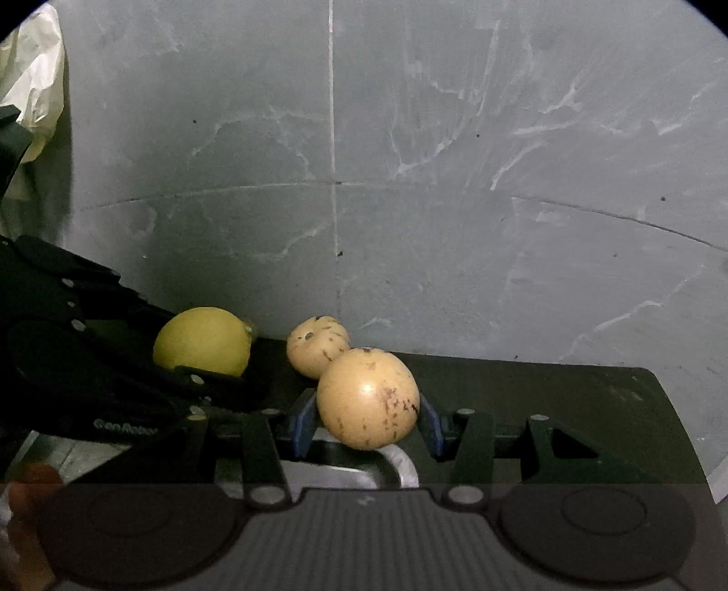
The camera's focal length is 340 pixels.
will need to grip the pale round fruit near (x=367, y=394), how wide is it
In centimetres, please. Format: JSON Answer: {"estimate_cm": 4.0}
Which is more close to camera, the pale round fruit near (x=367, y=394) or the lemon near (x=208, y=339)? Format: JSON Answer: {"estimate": "pale round fruit"}
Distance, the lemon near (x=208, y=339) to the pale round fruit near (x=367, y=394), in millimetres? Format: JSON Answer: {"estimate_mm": 104}
